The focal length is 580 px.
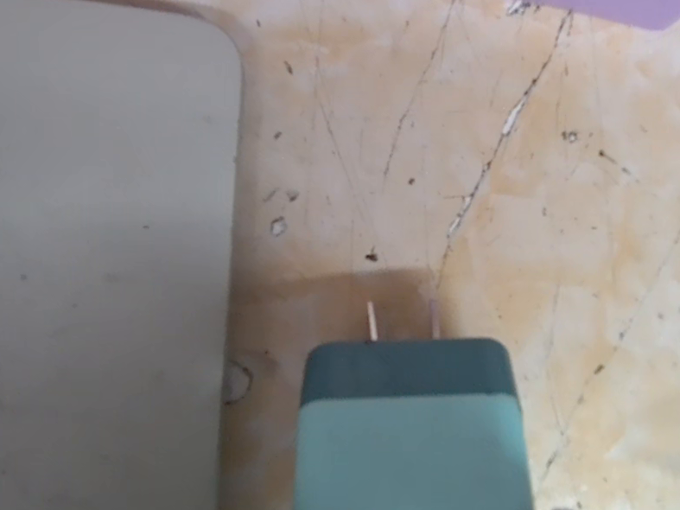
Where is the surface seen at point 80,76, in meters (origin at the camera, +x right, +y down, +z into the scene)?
(-0.049, -0.033, 0.117)

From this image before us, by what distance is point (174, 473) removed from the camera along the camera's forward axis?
0.119 metres

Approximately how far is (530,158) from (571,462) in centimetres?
7.1

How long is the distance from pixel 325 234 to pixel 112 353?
48 mm

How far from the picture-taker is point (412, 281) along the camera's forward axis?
5.34 inches

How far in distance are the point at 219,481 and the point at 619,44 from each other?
13.8cm

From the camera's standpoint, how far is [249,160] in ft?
0.432

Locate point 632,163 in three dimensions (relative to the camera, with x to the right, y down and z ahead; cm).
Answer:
(7.7, -2.2, 14.2)

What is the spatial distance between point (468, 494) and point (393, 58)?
0.091m

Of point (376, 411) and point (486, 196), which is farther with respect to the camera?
point (486, 196)

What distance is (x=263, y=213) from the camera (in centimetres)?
13.2

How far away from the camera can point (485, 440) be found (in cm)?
9.6

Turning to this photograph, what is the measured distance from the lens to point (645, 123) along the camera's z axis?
14.3cm

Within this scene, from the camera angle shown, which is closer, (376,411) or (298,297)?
(376,411)

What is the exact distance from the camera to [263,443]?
0.131m

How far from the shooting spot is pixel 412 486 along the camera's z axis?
9.5 cm

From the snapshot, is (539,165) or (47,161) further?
(539,165)

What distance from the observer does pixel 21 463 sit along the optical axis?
4.56 inches

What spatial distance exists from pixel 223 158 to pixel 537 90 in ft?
0.257

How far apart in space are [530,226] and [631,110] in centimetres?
4.1

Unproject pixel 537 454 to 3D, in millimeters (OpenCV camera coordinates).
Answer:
(48, 45, 138)
